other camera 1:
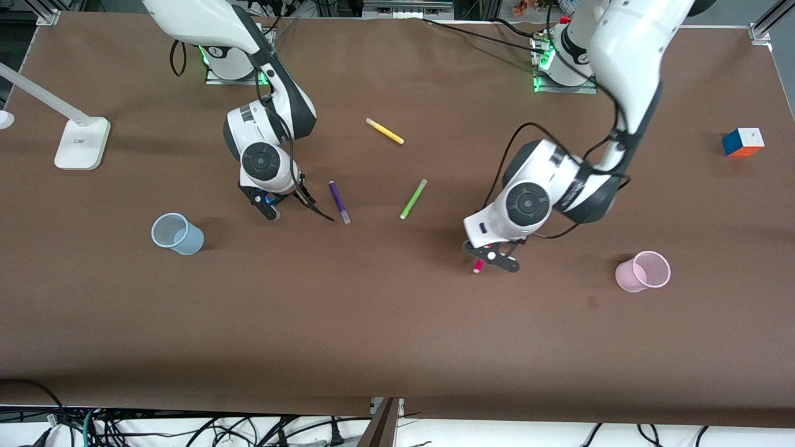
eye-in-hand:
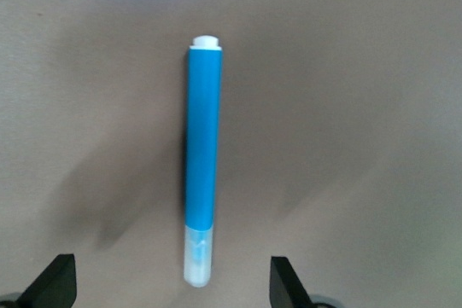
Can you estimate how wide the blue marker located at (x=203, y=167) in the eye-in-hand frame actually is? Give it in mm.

16 mm

